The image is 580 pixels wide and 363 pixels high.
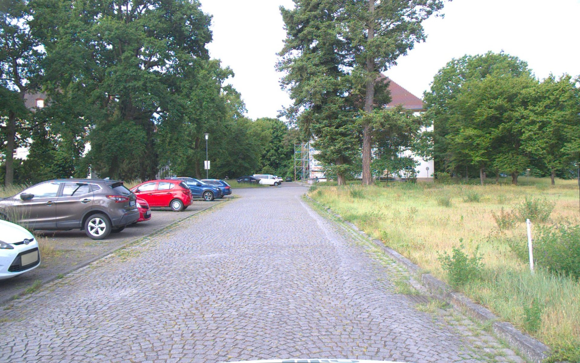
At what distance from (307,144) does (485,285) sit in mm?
39596

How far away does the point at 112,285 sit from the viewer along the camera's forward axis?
7.62m

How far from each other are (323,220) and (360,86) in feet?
86.0

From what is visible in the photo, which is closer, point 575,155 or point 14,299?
point 14,299

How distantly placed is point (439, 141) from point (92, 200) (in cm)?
6074

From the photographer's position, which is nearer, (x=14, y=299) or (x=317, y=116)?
(x=14, y=299)

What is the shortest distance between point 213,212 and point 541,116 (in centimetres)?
3441

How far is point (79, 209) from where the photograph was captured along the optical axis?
13209 mm

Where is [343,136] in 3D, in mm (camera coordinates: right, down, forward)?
(4653, -3772, 46242)

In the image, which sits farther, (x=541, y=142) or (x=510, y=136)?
(x=510, y=136)

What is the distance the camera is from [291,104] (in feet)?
156

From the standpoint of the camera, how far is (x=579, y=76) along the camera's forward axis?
3686 cm

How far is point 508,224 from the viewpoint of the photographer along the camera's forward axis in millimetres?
12890

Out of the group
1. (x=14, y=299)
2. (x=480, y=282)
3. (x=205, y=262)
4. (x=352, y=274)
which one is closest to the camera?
(x=480, y=282)

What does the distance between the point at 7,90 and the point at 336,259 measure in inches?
1433

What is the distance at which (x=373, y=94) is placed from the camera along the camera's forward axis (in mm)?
46992

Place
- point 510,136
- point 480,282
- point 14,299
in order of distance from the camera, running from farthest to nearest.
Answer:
point 510,136
point 14,299
point 480,282

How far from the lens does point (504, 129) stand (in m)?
47.2

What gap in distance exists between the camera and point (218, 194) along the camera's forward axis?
34.1 metres

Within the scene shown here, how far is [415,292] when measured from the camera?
6996mm

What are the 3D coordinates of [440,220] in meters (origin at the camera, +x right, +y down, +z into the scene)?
(4.93, 1.34, 16.43)

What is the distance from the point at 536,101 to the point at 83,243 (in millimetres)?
45210

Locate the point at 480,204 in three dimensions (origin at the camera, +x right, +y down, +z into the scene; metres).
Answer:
(8.76, 1.16, 23.01)
